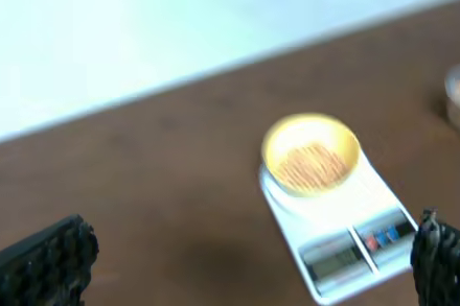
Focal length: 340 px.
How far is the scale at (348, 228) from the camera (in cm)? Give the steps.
True span ≈ 15.7 cm
Edges: (286, 240), (391, 191)
Span in pixels = √((391 - 286)² + (240 - 191)²) = 116 px
Depth = focal length · true span / span in pixels = 340 · 15.7 / 116 = 46.0 cm
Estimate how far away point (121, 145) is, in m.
0.609
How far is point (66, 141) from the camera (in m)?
0.636
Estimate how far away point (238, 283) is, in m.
0.410
